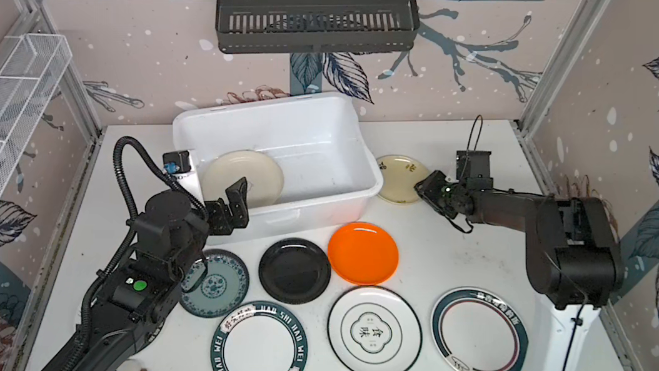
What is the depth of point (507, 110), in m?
1.253
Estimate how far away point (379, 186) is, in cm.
93.3
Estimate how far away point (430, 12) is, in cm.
105.3
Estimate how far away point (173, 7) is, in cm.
104.3
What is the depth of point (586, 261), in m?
0.561
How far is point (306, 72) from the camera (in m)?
1.185
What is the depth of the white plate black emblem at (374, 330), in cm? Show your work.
Edges: (341, 364), (408, 297)
Physical size ≈ 18.6 cm
Size in the image = √((408 − 341)² + (364 − 297)²) = 95 px
Focal length ≈ 450 px
Distance from the camera = focal length × physical size / size in the image = 450 × 18.6 / 95 = 88.1 cm
